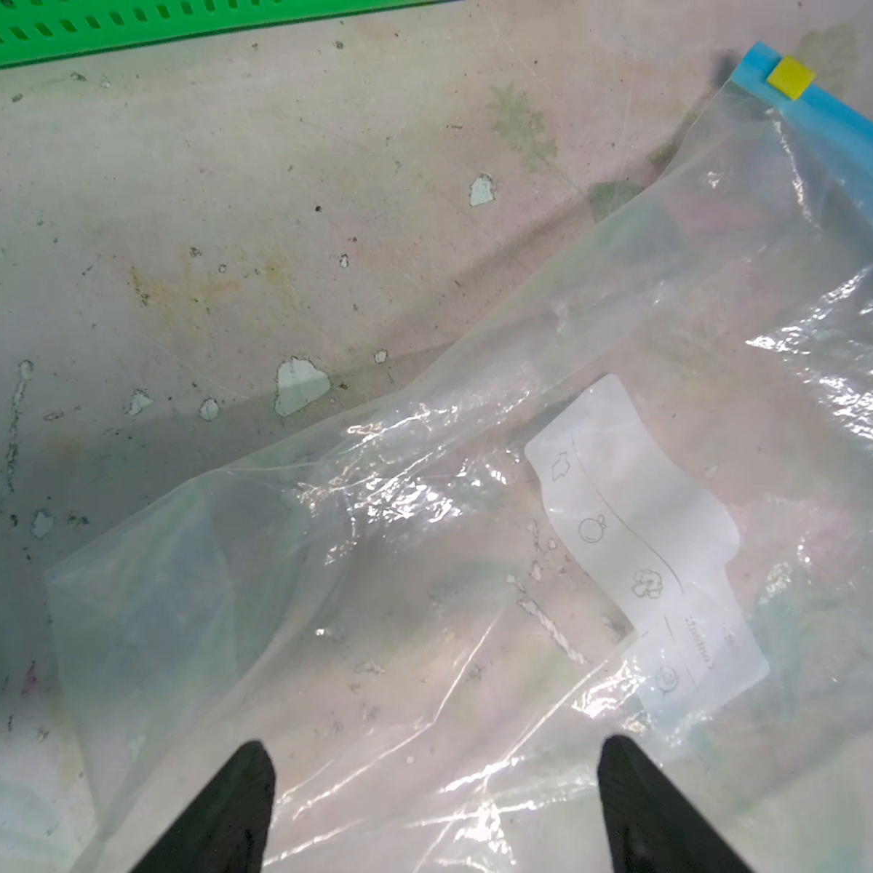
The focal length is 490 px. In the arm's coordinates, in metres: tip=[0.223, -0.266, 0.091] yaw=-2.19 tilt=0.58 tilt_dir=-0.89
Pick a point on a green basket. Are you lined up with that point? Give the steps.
Green basket: at (16, 28)
Spot straight below the gripper: (398, 641)
Error right in the picture: about -0.120 m
Error up in the picture: about 0.184 m
Picture right, in the arm's axes = (cos(yaw), sin(yaw)) = (cos(-2.19), sin(-2.19)) = (-0.580, -0.814)
Picture up, in the arm's axes = (-sin(yaw), cos(yaw)) = (0.814, -0.580)
Move = error right * picture right + error up * picture up = -0.120 * (-0.580, -0.814) + 0.184 * (0.814, -0.580) = (0.219, -0.009) m
Goal = tip + move = (0.223, -0.266) + (0.219, -0.009) = (0.442, -0.275) m
Distance to move = sqrt(0.219^2 + (-0.009)^2) = 0.219 m
Lined up (within 0.02 m)? 0.219 >= 0.02, so no
